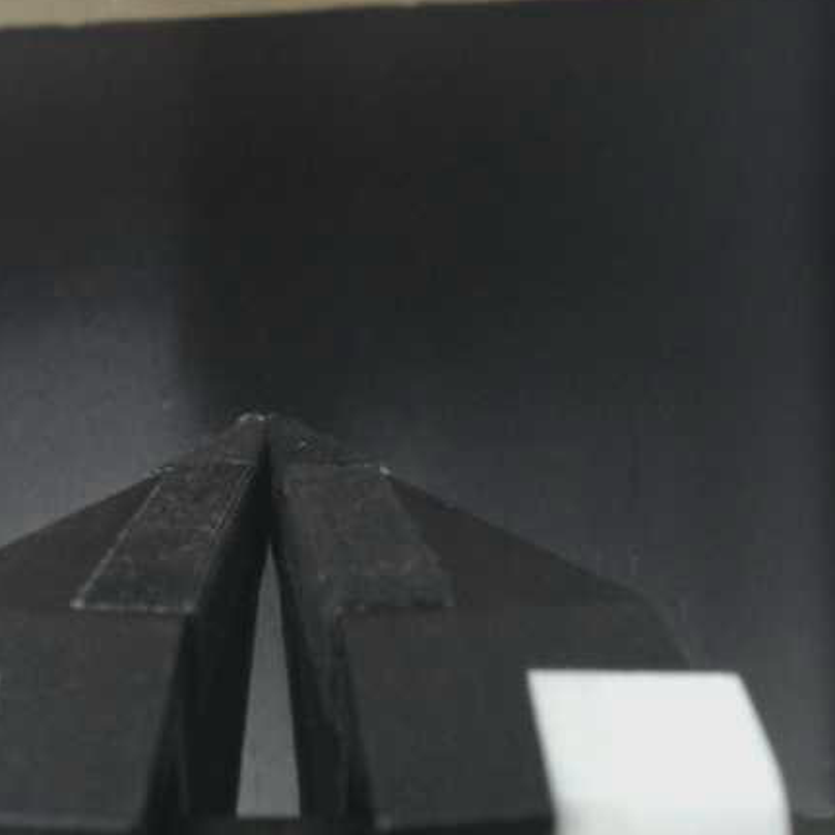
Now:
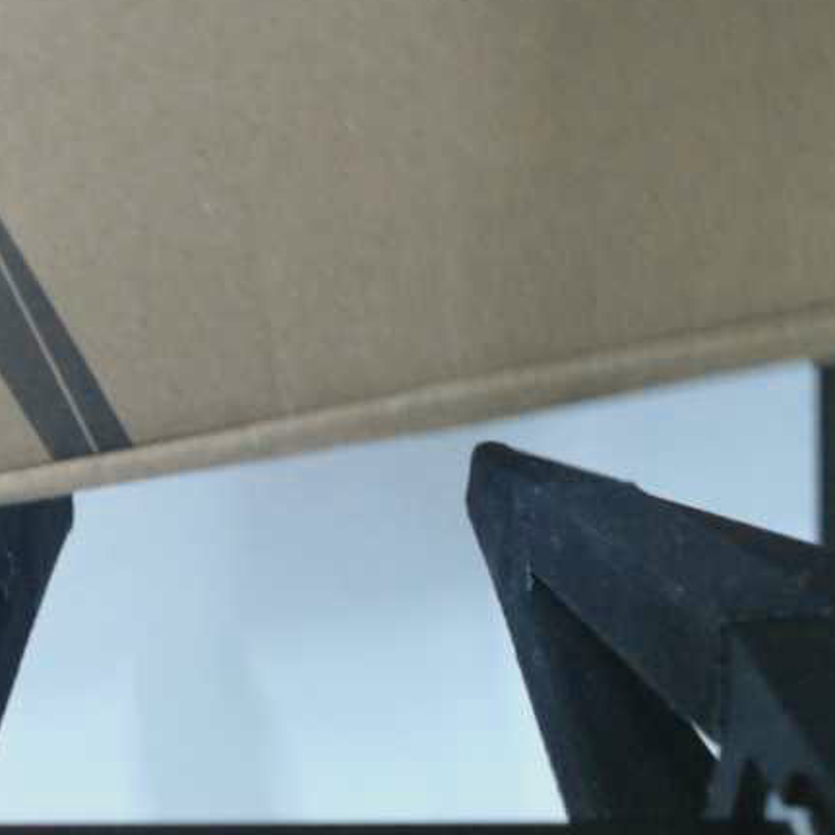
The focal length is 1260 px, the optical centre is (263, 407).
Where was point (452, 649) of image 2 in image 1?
out of view
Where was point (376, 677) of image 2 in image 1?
out of view
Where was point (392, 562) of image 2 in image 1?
out of view
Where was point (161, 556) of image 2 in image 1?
out of view
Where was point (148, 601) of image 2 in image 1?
out of view
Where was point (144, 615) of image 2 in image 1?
out of view
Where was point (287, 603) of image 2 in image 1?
out of view
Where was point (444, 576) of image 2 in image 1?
out of view
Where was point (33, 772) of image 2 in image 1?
out of view
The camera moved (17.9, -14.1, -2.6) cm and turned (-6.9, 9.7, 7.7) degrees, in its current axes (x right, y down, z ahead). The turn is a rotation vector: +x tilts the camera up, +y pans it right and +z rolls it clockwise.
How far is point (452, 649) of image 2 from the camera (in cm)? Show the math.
Match in image 1: out of view, so can't triangulate
Depth by eye: about 30.0 cm
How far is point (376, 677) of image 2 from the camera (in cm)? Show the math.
Match in image 1: out of view, so can't triangulate
Depth by eye: about 29.9 cm
